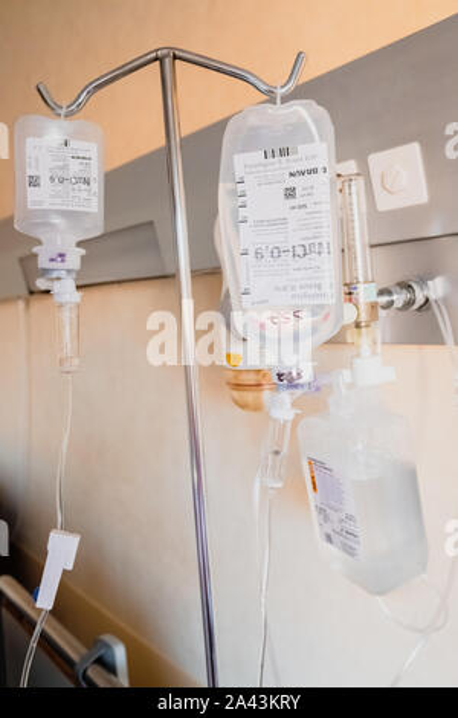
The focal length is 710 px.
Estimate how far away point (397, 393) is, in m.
0.578
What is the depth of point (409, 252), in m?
0.536
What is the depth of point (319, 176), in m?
0.465
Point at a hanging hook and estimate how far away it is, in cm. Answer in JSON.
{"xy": [180, 57], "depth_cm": 49.5}
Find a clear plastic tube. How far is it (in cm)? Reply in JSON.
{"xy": [60, 521], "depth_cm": 55.4}
